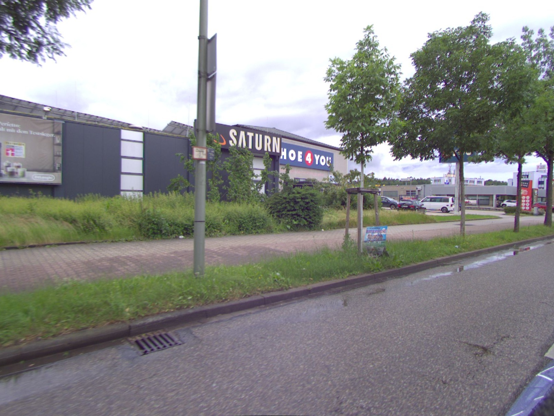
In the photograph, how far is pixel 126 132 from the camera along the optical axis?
20.8m

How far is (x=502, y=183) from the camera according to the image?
62.6m

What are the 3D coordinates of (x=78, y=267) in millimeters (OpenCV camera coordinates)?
(-3867, 1107, 6665)

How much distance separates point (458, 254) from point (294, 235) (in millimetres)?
5500

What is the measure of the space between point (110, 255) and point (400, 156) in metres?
10.6

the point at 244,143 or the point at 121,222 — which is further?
the point at 244,143

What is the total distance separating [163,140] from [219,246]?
14677 mm

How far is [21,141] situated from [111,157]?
14.2ft

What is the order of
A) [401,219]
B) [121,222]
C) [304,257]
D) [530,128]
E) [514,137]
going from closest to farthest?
[304,257] → [121,222] → [530,128] → [514,137] → [401,219]

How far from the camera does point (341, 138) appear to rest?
27.5ft

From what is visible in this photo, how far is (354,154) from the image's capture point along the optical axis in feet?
27.8

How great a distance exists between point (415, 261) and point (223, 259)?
4.74 m

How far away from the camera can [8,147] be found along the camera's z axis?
16.5 m

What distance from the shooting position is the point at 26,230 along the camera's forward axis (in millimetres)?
9013

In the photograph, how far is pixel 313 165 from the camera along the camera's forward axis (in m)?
59.2

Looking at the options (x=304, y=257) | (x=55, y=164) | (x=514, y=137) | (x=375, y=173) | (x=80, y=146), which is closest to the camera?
(x=304, y=257)

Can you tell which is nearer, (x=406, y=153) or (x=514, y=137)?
(x=406, y=153)

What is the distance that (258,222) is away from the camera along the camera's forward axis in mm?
13755

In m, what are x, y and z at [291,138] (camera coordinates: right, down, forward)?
(2.36, -10.65, 54.83)

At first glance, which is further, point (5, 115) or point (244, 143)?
point (244, 143)

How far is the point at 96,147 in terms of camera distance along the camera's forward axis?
63.9 ft

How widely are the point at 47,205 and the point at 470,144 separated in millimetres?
14811

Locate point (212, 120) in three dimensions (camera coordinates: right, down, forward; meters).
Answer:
(-1.06, -1.37, 5.58)
